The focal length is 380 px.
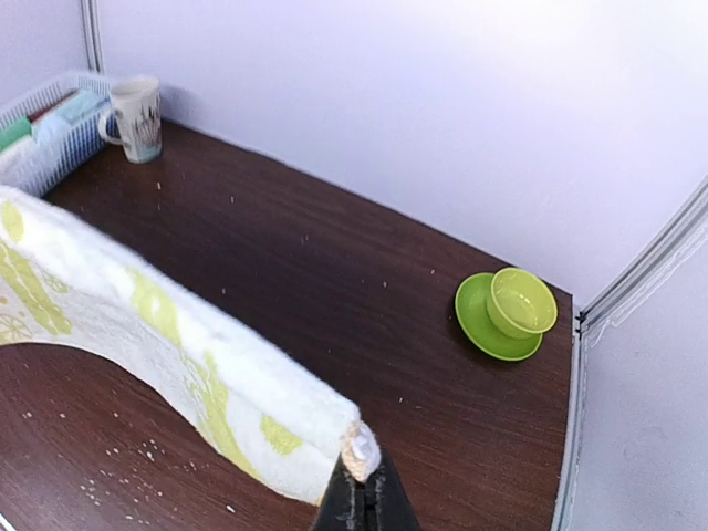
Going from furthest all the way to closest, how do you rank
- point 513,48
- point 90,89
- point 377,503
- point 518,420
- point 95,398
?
1. point 90,89
2. point 518,420
3. point 513,48
4. point 95,398
5. point 377,503

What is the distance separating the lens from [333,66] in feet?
1.674

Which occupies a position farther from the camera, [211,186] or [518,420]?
[211,186]

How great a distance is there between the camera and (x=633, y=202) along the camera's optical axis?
1.492 ft

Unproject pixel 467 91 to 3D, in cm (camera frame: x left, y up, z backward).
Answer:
(-14.8, 23.5, -46.3)

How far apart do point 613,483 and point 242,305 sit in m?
0.553

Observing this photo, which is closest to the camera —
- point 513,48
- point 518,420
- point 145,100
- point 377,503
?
point 377,503

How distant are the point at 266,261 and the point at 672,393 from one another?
0.580 m

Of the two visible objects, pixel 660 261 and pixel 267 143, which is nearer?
pixel 660 261

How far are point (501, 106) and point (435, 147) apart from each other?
0.122 metres

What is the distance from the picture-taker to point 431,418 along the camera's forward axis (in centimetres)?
42.3

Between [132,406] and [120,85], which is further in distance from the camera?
[120,85]

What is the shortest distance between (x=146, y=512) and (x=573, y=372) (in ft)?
2.015

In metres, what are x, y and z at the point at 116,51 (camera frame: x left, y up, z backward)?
(0.537, 0.468, -0.618)

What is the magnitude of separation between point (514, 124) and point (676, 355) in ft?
1.269

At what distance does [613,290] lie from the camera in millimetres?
549

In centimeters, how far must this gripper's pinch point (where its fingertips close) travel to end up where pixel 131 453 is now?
36.7

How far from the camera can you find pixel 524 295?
1.786ft

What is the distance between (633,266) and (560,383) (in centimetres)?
23.4

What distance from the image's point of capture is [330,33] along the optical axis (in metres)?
0.476

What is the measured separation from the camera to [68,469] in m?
0.279

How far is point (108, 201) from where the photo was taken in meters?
0.523

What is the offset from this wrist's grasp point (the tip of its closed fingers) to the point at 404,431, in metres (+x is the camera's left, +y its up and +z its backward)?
(-0.051, -0.142, -0.313)

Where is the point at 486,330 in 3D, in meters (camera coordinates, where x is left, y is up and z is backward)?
(-0.183, -0.097, -0.516)

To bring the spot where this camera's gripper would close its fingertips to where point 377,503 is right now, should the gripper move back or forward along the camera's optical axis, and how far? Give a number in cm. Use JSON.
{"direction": "back", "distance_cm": 2.8}

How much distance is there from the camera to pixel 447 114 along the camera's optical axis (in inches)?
19.63

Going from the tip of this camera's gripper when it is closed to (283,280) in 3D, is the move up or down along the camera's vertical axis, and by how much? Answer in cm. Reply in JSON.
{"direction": "up", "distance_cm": 3.1}
